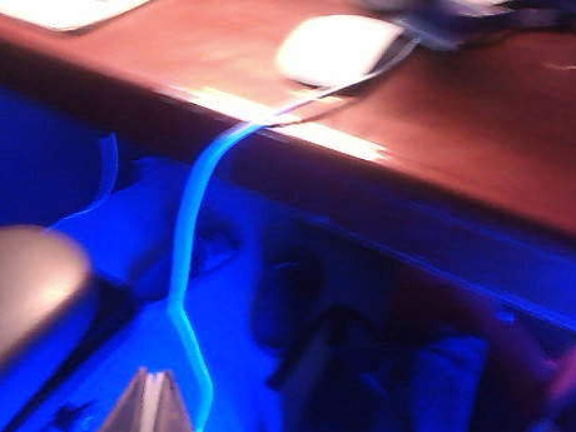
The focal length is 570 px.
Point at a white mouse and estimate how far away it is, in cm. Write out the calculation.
Location: (331, 50)
Edge pixels: (278, 51), (385, 51)
Apparent size = 385 − 278 = 107 px
Physical size ≈ 8.0 cm
Distance = focal length × physical size ÷ apparent size = 570 × 8.0 ÷ 107 = 42.6 cm
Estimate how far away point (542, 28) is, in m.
0.47
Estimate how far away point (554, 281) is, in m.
0.30
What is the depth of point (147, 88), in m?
0.41
